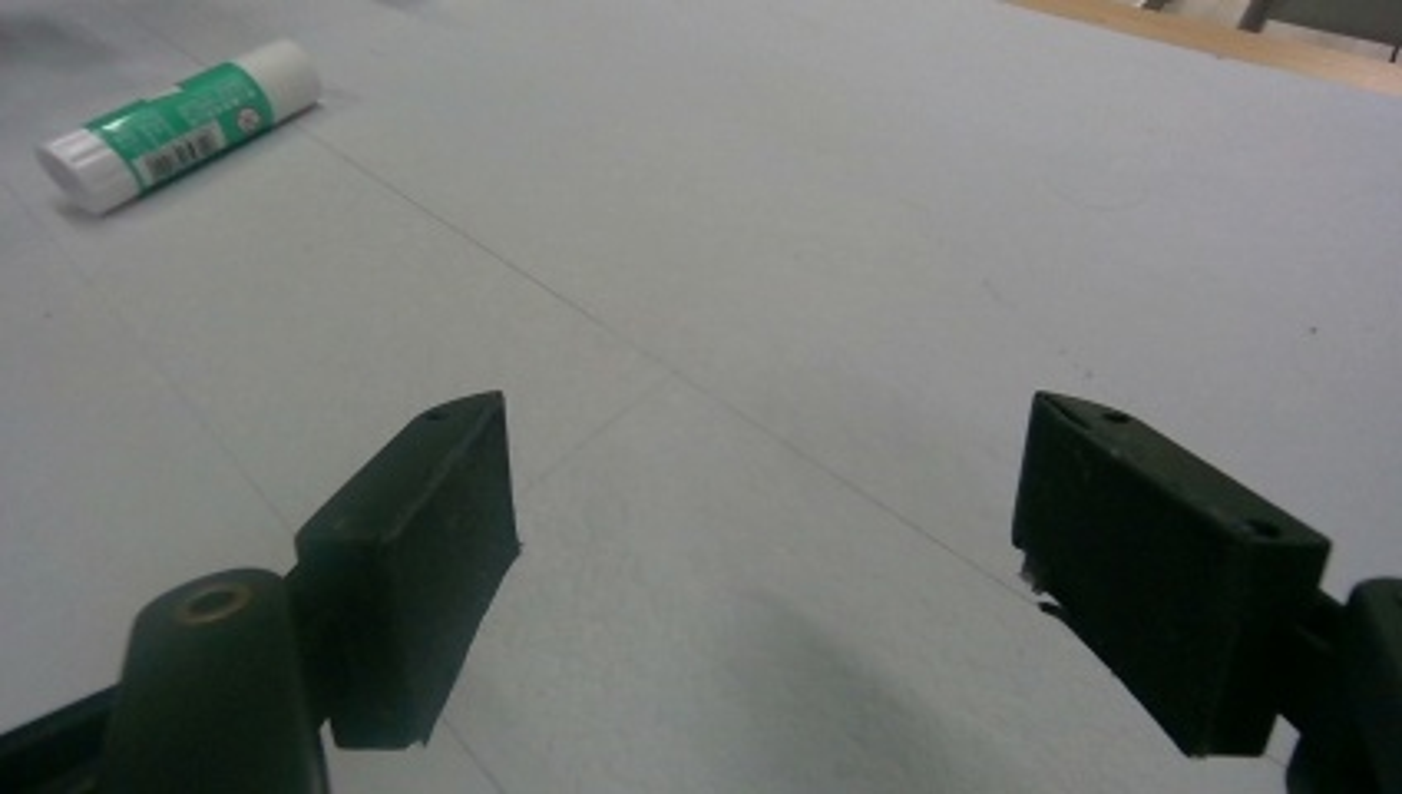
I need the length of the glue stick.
I make the glue stick about 0.098 meters.

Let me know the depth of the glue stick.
Maybe 0.248 meters.

